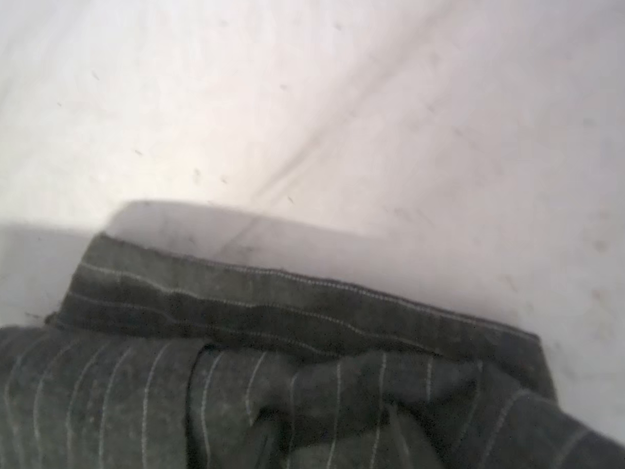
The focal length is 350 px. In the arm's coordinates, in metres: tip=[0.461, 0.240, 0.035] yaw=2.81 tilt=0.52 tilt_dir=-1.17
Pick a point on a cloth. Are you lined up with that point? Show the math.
Cloth: pixel (16, 434)
Spot straight below the gripper: (328, 425)
Gap right in the image ≈ -0.094 m
Gap up in the image ≈ -0.010 m
Image right, in the arm's axes = (cos(yaw), sin(yaw)) = (cos(2.81), sin(2.81)) = (-0.946, 0.326)
Image up, in the arm's axes = (-sin(yaw), cos(yaw)) = (-0.326, -0.946)
Move = gap right × image right + gap up × image up = -0.094 × (-0.946, 0.326) + (-0.010) × (-0.326, -0.946) = (0.092, -0.021) m
Target = tip + move = (0.461, 0.240) + (0.092, -0.021) = (0.553, 0.219) m
Length of the move = √(0.092² + (-0.021)²) = 0.094 m
Lined up (within 0.02 m)? 0.094 ≥ 0.02, so no
